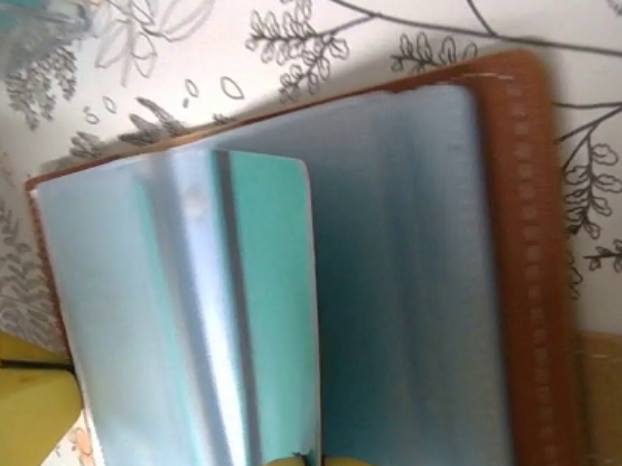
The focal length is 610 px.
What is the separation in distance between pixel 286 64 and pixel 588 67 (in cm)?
5.5

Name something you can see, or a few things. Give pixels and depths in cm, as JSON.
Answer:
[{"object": "teal card", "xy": [266, 305], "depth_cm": 11.8}]

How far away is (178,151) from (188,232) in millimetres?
18

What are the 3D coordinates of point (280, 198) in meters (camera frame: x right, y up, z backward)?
(-0.005, 0.006, -0.110)

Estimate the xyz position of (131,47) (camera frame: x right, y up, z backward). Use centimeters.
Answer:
(-4.3, 4.4, -14.6)

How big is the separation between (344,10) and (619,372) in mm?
71

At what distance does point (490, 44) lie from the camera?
0.088m

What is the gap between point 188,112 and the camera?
13.7cm

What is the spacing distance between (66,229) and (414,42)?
12.0cm

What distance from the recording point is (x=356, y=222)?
0.104m

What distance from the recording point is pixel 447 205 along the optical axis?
93 mm

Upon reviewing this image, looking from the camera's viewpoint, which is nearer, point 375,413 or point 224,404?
point 375,413

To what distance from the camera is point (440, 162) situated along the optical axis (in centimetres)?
9.2

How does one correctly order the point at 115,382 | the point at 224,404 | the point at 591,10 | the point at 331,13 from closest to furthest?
the point at 591,10 < the point at 331,13 < the point at 224,404 < the point at 115,382

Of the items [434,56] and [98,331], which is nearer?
[434,56]

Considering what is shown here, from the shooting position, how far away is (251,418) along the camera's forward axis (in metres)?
0.129

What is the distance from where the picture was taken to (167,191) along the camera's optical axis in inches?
5.37

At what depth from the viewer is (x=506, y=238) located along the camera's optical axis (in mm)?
89
